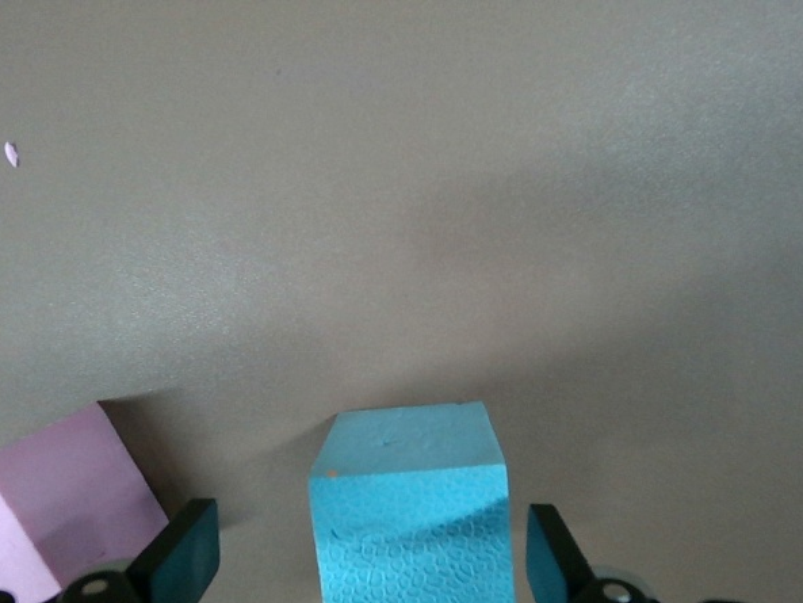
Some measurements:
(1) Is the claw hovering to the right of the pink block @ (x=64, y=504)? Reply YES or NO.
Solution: YES
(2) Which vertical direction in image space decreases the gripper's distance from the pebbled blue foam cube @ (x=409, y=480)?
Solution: up
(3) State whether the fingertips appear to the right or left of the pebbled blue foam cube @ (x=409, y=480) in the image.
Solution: left
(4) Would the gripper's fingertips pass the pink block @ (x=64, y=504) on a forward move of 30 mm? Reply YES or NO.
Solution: YES
